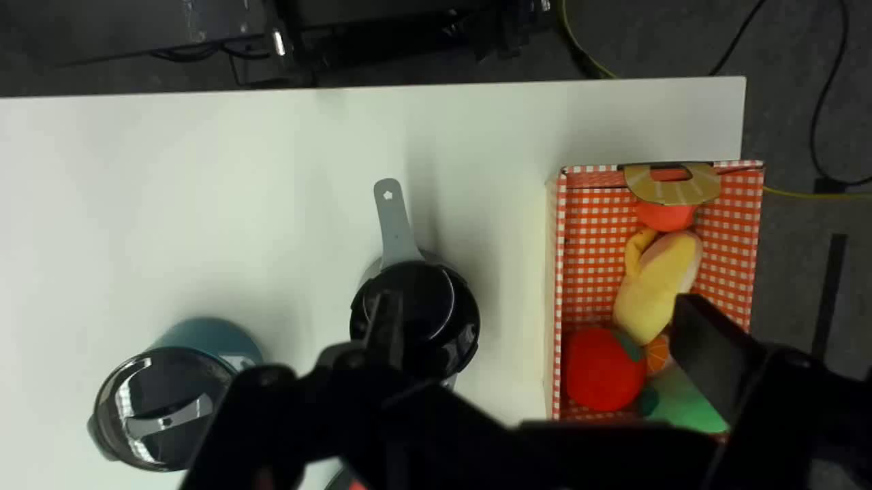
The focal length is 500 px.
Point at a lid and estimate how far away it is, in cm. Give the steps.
Pixel: (159, 397)
Edge pixels: (126, 462), (184, 348)
Span in the image = √((184 − 126)² + (462 − 348)²) = 128 px
Actual span ≈ 11.2 cm
Depth = focal length × actual span / span in the image = 500 × 11.2 / 128 = 43.8 cm
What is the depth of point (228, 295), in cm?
49.7
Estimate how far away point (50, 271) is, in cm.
47.2
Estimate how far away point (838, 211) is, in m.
1.449
